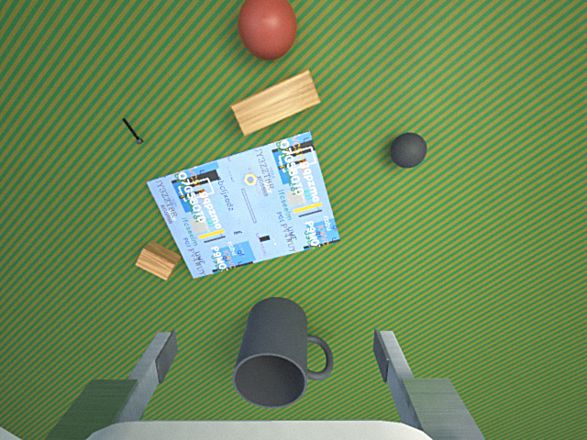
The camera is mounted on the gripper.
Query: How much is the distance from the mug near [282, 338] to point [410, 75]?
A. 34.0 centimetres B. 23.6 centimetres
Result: A
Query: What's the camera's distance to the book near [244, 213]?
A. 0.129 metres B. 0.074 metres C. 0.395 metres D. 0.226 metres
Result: C
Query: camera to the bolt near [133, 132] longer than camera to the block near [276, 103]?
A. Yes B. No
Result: A
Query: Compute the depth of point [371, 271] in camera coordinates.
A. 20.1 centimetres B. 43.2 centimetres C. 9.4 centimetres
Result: B
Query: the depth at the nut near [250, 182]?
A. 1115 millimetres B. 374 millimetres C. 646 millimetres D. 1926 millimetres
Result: B
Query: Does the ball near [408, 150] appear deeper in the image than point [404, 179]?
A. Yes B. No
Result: B
